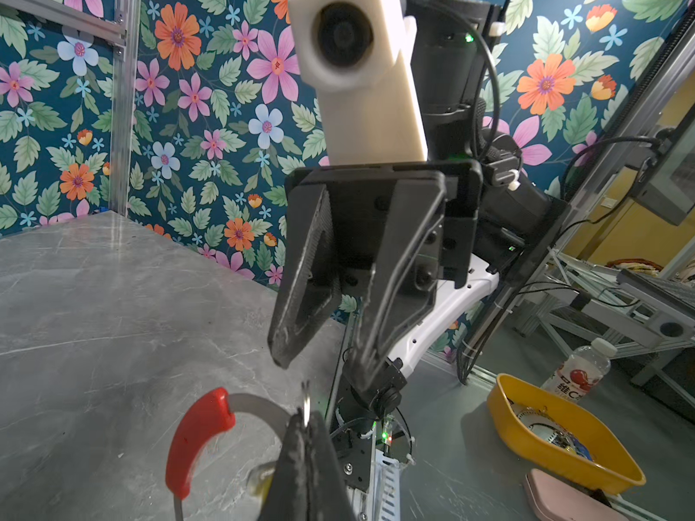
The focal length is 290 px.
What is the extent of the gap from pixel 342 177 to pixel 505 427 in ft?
2.103

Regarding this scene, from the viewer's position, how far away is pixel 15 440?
0.911 ft

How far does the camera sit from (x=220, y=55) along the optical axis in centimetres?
61.9

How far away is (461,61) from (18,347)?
600mm

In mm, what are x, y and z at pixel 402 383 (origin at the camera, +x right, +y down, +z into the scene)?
(75, 165, 431)

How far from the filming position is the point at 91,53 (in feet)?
1.862

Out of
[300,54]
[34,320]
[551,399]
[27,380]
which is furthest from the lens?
[551,399]

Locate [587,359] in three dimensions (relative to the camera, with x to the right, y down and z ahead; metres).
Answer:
(0.530, 0.208, 0.729)

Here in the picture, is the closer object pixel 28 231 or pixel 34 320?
pixel 34 320

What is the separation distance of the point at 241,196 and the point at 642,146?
781 mm

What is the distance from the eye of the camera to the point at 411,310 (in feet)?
0.472

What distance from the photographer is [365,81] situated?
0.116 meters

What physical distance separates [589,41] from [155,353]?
86.8cm

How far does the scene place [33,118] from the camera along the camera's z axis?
1.653 ft

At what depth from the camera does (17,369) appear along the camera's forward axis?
1.087 feet

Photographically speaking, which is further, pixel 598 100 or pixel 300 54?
pixel 598 100

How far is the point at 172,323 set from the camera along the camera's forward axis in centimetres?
50.2

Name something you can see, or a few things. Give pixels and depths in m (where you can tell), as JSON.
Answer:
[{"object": "yellow bowl", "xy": [558, 442]}, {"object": "bottle", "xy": [581, 369], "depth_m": 0.731}, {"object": "small silver split ring", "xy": [306, 404]}]
